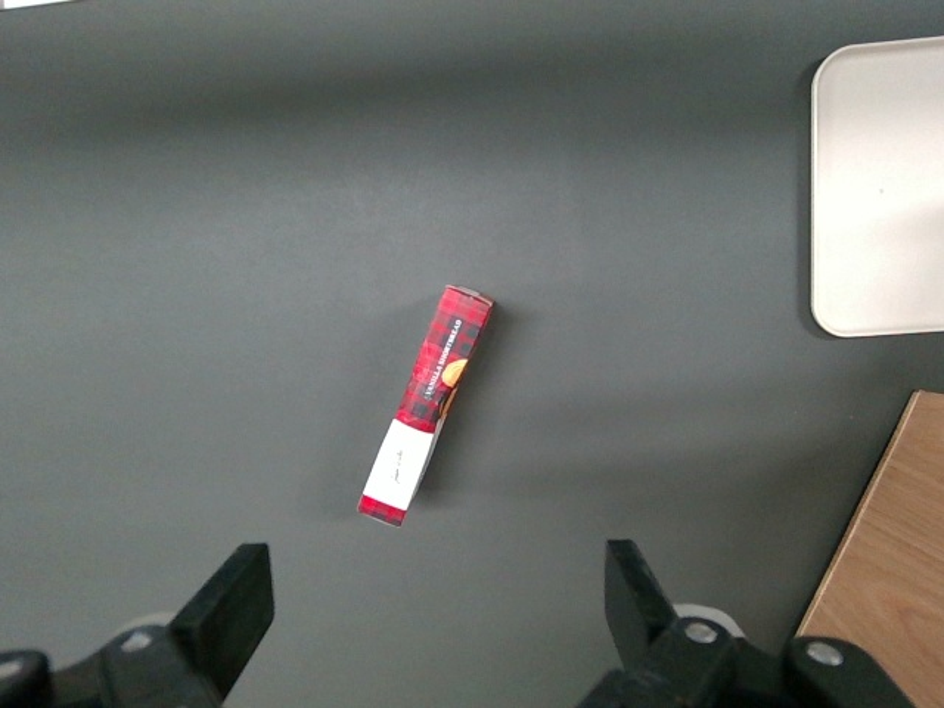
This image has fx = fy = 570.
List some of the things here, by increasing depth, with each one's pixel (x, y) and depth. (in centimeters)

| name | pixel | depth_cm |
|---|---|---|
| red and white box | [460, 316] | 47.7 |
| brown wooden board | [882, 589] | 51.1 |
| white tray | [878, 127] | 52.5 |

